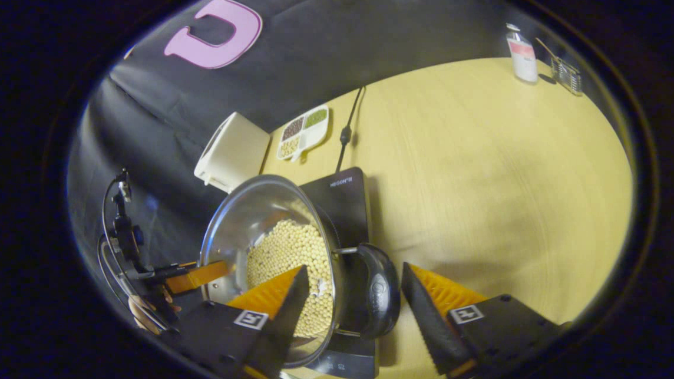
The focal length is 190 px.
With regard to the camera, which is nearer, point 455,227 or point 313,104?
point 455,227

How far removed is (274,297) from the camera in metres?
0.088

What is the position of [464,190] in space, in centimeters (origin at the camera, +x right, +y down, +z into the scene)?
(16.4, 0.1, 20.3)

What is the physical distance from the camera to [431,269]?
0.184 metres

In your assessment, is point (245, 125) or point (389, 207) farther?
point (245, 125)

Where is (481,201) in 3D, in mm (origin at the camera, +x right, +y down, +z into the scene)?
(179, 17, 184)

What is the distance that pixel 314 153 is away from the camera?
39.9 centimetres

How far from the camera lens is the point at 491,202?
6.90 inches

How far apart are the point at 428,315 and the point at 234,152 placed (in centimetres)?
49.3

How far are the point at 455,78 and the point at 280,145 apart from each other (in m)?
0.473

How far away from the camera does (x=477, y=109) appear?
23.4cm

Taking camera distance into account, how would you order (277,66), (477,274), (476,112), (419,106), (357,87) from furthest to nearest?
1. (357,87)
2. (277,66)
3. (419,106)
4. (476,112)
5. (477,274)

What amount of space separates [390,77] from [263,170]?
17.69 inches

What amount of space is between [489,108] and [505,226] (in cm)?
23.5

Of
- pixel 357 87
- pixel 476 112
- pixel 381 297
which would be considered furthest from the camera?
pixel 357 87

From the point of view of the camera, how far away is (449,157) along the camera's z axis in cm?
23.4

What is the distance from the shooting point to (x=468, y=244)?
173 mm

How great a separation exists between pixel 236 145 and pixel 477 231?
0.524m

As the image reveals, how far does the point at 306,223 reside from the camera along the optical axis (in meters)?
0.231

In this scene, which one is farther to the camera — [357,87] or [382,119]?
[357,87]

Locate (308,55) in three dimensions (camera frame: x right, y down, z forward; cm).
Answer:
(-7.5, -35.4, 33.1)

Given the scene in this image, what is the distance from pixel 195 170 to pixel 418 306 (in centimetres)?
53.2

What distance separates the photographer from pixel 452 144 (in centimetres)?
24.0
